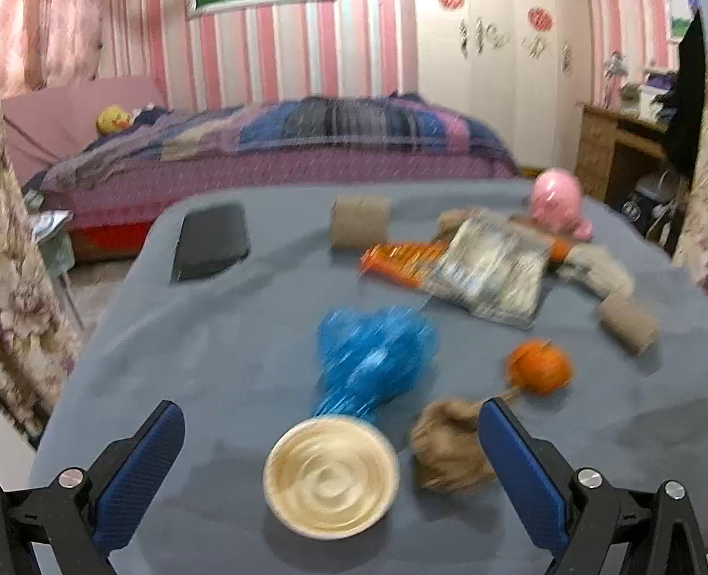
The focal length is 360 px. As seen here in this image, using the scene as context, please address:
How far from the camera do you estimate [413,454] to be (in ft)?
0.580

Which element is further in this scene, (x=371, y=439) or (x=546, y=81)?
(x=546, y=81)

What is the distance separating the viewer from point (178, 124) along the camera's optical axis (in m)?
1.731

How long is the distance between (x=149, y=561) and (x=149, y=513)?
0.093ft

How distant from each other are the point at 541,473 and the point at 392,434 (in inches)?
5.03

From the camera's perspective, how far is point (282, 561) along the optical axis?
12.6 centimetres

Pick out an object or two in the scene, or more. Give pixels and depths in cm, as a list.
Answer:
- orange wrapper (402, 263): 33.3 cm
- silver snack wrapper (495, 271): 30.2 cm
- blue plastic wrapper (376, 361): 18.6 cm
- crumpled brown paper ball (448, 454): 15.4 cm
- orange peel (541, 367): 20.1 cm
- paper cup (331, 478): 15.9 cm

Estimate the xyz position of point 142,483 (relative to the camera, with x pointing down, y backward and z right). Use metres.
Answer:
(0.050, -0.070, -0.054)

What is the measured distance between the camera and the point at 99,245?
132.8 cm

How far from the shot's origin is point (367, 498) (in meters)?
0.148

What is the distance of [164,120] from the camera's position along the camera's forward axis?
2184 mm

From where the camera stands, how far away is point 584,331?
0.256 meters

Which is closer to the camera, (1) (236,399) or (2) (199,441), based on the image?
(2) (199,441)

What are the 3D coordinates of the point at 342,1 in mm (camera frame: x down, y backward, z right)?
(-2457, -2343, -45)

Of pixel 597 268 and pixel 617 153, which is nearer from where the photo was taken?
pixel 597 268

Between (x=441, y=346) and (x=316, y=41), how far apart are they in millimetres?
3174

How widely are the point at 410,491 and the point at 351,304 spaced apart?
16.3 cm

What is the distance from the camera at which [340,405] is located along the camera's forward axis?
7.15 inches
